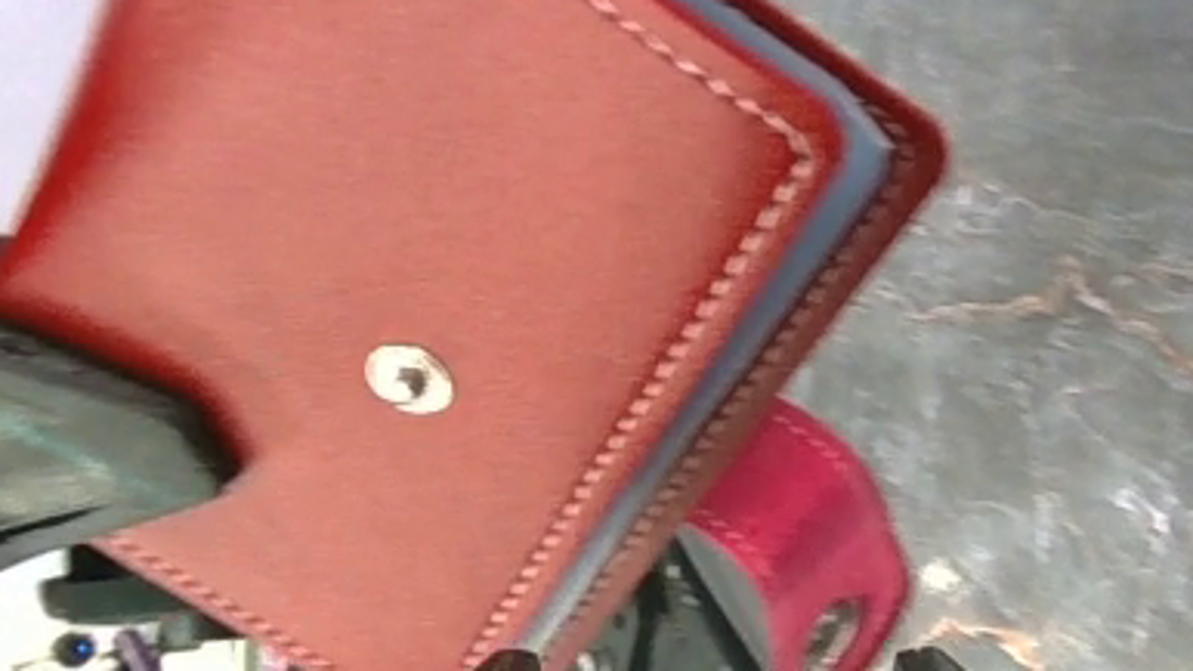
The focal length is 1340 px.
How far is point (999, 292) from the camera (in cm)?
24.0
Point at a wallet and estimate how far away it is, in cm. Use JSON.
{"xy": [477, 193], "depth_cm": 13.1}
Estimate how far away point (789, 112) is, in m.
0.119
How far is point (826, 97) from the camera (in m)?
0.119
